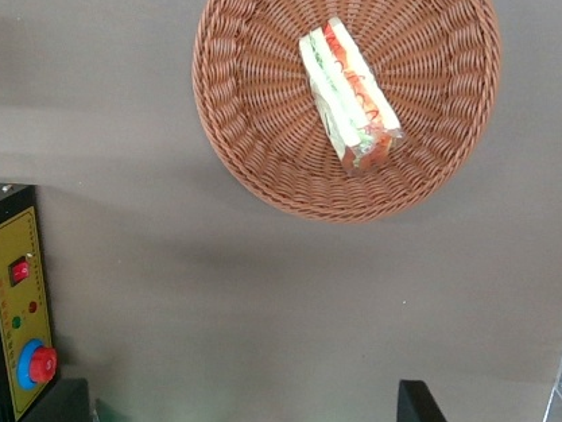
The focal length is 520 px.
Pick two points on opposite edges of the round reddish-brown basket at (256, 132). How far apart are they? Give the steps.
Actual size ≈ 29.0 cm
Edge pixels: (196, 41), (497, 84)
Size in pixels = √((497 - 196)² + (84 - 41)²) = 304 px
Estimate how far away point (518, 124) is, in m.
0.558
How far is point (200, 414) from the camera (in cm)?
70.9
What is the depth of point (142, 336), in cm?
67.5
